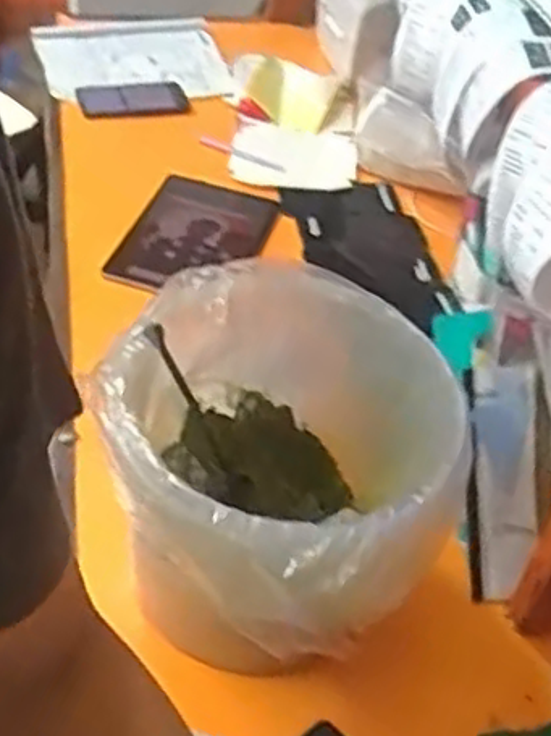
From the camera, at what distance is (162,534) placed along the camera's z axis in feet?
2.073

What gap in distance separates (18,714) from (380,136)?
1110mm

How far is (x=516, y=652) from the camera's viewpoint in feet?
2.595

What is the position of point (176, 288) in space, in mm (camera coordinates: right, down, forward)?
(-78, -62, 719)

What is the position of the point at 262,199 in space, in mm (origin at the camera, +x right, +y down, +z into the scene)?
(-20, -231, 1277)

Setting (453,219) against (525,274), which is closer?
(525,274)

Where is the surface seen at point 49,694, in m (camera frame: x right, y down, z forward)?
(-0.104, 0.150, 0.416)

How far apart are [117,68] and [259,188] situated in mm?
419

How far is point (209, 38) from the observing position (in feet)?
5.093

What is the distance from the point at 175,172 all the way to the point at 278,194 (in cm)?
15.1

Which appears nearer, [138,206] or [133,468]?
[133,468]

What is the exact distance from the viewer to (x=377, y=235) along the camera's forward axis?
1285 mm

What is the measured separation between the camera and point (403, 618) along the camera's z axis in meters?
0.800

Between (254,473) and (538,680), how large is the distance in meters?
0.293

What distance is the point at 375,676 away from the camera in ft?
2.543

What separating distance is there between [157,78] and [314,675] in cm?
99.2

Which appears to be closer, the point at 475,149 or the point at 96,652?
the point at 96,652

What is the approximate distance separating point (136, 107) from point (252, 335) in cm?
71.1

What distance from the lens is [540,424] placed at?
2.761 feet

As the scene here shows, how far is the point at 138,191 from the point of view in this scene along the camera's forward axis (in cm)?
131.0

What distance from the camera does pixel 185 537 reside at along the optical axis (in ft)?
2.009

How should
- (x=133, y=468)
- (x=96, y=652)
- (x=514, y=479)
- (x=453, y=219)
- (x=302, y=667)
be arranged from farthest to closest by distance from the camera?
1. (x=453, y=219)
2. (x=514, y=479)
3. (x=302, y=667)
4. (x=133, y=468)
5. (x=96, y=652)

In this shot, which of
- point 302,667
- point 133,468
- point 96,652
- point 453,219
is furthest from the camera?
point 453,219
